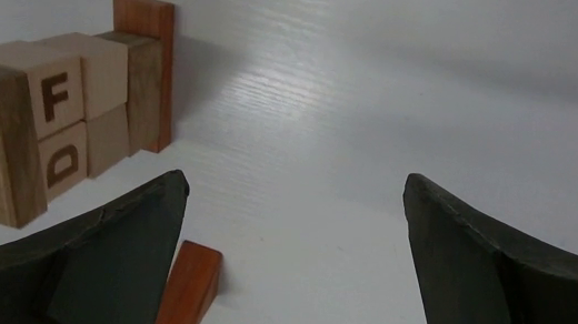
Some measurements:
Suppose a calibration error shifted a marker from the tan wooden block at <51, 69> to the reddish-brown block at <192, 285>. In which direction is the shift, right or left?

Right

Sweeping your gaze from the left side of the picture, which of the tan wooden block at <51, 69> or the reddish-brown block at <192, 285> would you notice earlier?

The tan wooden block

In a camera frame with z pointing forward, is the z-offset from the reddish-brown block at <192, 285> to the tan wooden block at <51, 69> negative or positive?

Negative

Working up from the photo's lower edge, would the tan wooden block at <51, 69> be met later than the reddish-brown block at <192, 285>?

Yes

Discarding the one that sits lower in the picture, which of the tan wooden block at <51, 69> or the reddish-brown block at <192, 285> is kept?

The tan wooden block

